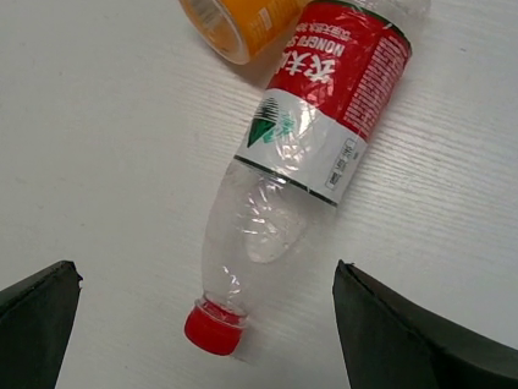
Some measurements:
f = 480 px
Planning a pinch grasp: is the cap at 213,328 narrower than the 10 mm finger gap? Return JSON.
Answer:
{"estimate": false}
So how long's the red-and-white label at 345,56, in mm? Return JSON.
Answer:
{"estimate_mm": 89}
Give me the width of the red-and-white label at 345,56, please. I need it in mm. Return JSON.
Answer:
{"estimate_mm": 57}
Can you measure the cap at 213,328 to the red-and-white label at 345,56, in mm? Return JSON.
Answer:
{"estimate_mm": 155}
